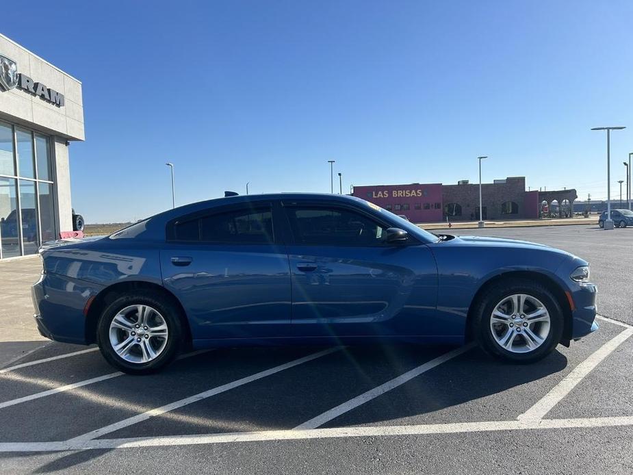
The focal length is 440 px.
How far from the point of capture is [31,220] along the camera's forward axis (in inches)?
622

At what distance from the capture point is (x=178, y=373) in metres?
4.23

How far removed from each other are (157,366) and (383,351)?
227 cm

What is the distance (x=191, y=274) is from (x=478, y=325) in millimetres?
2670

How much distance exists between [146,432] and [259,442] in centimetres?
82

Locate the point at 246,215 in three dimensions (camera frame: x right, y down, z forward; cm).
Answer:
(-68, -21, 428)

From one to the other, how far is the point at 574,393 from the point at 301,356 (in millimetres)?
2462

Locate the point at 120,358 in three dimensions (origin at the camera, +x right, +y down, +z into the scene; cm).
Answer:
(-182, 113, 412)

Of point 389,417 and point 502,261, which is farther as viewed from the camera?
point 502,261

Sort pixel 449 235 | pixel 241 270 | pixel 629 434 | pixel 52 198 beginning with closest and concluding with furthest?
pixel 629 434 < pixel 241 270 < pixel 449 235 < pixel 52 198

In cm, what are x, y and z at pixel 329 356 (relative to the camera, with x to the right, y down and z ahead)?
(13, 123, 459)

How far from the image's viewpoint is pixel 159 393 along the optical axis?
375 cm

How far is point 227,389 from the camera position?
3.79 meters

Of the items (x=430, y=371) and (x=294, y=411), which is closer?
(x=294, y=411)

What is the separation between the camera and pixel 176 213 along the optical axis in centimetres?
432

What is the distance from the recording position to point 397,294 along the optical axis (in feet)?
13.1

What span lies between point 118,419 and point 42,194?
52.3 ft

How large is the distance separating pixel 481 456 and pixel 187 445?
185 centimetres

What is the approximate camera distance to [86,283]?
4125mm

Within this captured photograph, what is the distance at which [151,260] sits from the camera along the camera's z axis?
4086 millimetres

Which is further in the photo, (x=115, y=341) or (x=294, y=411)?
(x=115, y=341)

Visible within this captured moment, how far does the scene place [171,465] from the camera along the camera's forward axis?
2676 mm

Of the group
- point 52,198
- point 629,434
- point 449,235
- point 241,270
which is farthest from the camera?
point 52,198
